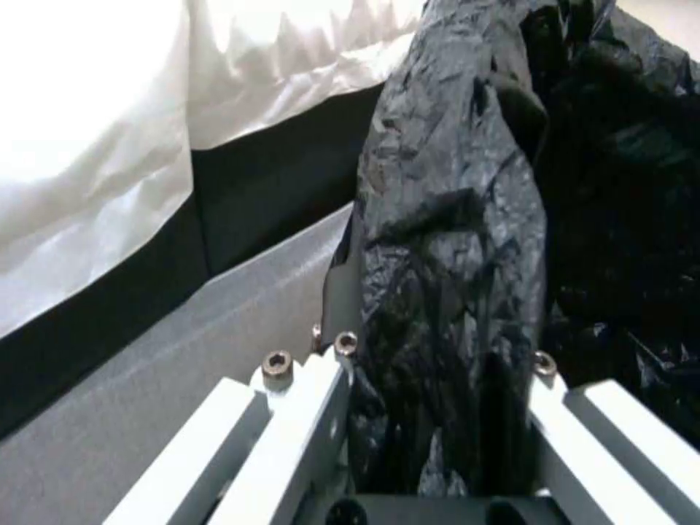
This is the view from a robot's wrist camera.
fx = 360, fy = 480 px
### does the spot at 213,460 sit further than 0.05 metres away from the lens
Yes.

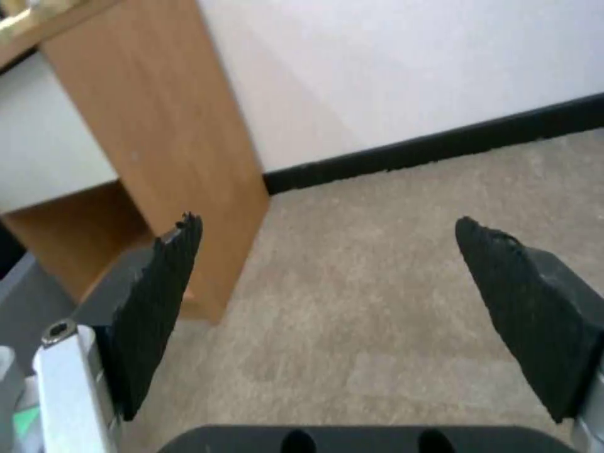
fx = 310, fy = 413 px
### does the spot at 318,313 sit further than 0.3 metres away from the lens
Yes.

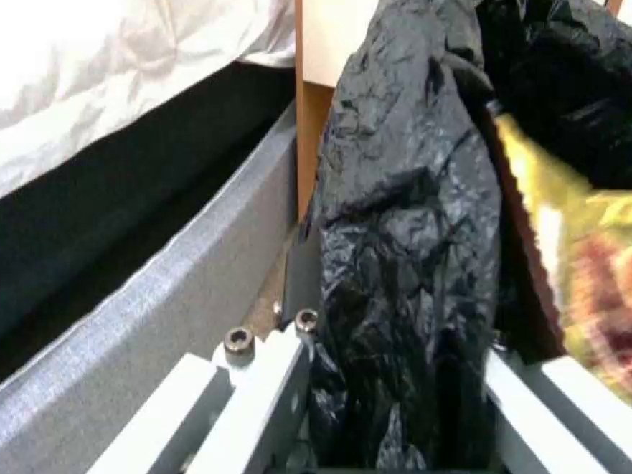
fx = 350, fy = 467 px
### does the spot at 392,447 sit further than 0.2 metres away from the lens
No.

